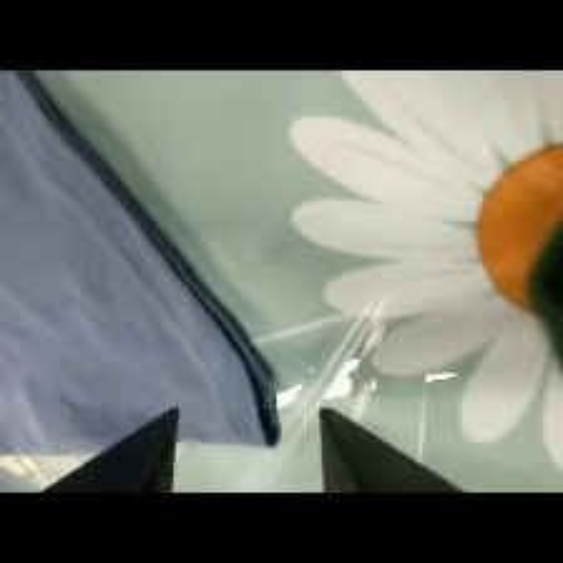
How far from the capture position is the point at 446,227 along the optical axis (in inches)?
5.33

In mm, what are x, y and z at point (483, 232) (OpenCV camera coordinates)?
(55, -18, 131)

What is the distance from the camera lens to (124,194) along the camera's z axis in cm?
18.5

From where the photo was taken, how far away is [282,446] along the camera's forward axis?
0.230 meters

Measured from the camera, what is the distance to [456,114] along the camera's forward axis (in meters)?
0.120

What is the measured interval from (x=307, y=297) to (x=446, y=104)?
69 millimetres

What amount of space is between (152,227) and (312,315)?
60 millimetres

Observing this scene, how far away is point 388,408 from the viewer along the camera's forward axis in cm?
18.5

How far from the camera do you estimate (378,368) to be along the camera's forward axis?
17.6 centimetres

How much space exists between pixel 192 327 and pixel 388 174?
0.327ft

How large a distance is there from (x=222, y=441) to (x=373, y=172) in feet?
0.495

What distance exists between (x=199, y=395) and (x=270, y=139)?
0.123 metres

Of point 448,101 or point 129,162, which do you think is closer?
point 448,101

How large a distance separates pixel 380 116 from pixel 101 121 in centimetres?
8.5

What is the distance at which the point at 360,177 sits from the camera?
0.139 m

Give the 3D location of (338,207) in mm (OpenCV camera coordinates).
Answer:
(24, -27, 147)

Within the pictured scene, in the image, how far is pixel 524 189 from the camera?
0.398ft

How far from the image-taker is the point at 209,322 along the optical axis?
20.4 centimetres

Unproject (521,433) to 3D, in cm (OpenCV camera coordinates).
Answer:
(7.8, 3.4, 16.3)

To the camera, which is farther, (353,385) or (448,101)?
(353,385)
